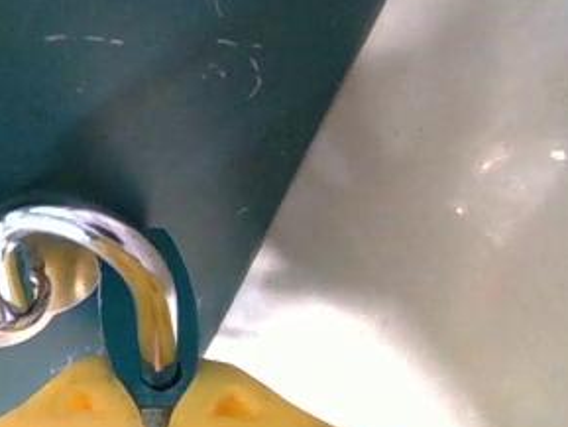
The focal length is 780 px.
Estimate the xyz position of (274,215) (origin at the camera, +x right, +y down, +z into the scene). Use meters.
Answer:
(-0.002, 0.000, 0.118)

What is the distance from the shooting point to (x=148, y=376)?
8.8 cm

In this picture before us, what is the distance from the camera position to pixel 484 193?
0.092m

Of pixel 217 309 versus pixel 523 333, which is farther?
pixel 217 309

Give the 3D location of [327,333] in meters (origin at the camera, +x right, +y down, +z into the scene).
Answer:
(0.006, 0.017, 0.115)

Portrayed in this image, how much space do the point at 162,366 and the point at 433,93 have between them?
45 mm

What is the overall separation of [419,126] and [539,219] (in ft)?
0.058

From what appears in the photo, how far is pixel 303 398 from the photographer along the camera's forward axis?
0.398 feet

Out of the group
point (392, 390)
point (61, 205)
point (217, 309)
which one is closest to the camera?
point (61, 205)

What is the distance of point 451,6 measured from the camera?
91mm

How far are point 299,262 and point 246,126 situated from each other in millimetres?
28

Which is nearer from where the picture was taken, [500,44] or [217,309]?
[500,44]

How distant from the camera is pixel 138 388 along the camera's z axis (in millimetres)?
86

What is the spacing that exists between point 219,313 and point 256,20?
0.198ft

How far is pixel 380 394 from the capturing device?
0.359 ft

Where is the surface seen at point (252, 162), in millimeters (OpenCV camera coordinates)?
(-4, -7, 104)

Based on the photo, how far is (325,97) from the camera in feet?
0.335

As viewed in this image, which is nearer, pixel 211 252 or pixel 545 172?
pixel 545 172

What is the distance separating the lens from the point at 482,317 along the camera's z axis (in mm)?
95

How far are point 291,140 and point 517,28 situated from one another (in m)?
0.032

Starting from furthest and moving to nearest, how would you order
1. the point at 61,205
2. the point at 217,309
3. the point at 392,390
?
the point at 217,309 > the point at 392,390 > the point at 61,205

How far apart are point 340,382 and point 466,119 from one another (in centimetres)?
4.3

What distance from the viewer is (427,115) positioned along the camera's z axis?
3.77 inches
